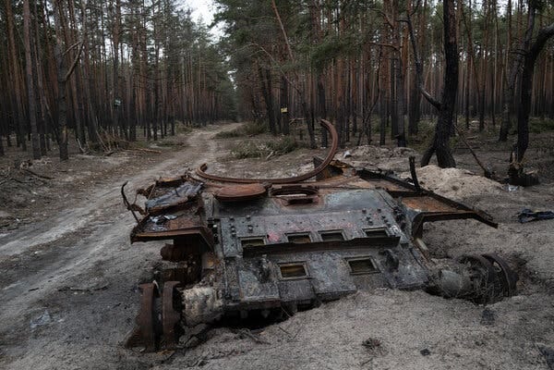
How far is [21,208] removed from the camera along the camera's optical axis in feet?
34.4

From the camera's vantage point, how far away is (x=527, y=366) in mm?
2744

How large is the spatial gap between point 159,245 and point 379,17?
522 inches

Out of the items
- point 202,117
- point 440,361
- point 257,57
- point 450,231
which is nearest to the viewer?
point 440,361

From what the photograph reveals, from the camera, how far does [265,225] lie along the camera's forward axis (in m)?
4.48

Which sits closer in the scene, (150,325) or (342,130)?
(150,325)

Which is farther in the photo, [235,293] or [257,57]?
[257,57]

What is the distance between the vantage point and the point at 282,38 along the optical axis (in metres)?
23.2

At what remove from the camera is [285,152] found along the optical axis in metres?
20.2

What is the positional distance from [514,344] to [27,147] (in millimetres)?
25150

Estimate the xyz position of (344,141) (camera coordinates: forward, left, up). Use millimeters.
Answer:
(20906, -3178, 2011)

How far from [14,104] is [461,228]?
2236 cm

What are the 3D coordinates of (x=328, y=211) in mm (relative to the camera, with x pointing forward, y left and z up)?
(4773, -548, -281)

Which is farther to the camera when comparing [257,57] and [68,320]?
[257,57]

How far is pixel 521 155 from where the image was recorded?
34.0 ft

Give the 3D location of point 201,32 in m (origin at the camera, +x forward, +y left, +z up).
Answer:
(50.72, 8.55, 17.26)

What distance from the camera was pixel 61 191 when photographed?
1248 cm

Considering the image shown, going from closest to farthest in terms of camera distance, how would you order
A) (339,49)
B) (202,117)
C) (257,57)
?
(339,49)
(257,57)
(202,117)

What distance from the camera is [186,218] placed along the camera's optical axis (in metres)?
4.76

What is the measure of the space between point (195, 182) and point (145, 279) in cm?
136

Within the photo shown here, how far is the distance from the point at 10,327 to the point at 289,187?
3.32m

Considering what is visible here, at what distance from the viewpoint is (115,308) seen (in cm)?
490

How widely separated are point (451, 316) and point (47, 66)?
91.7 feet
